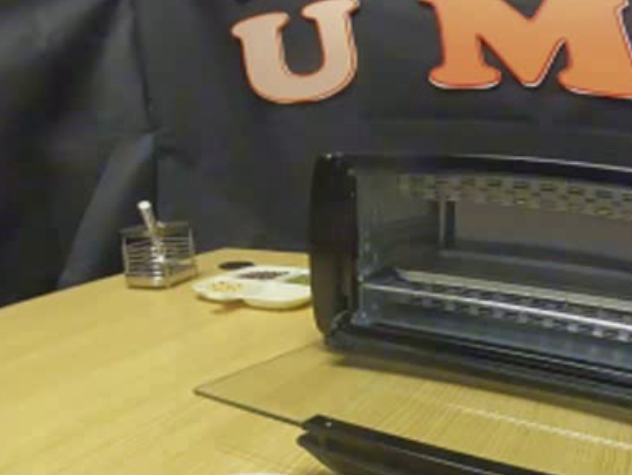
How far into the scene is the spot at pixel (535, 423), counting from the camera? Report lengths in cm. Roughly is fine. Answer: From the lens, the spot at pixel (535, 423) is about 30 centimeters away.
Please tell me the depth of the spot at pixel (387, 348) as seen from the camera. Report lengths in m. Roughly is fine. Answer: Looking through the camera, the spot at pixel (387, 348) is about 0.39 meters away.
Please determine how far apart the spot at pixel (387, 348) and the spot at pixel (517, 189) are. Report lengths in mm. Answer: From the spot at pixel (387, 348) to the spot at pixel (517, 189) it is 169 millimeters.
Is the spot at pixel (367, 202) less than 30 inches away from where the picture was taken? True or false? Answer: True
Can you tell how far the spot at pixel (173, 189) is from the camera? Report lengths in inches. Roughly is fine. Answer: Relative to the camera, the spot at pixel (173, 189) sits at a depth of 51 inches.
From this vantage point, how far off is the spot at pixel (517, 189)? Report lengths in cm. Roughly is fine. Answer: The spot at pixel (517, 189) lies at roughly 33 centimeters from the camera.
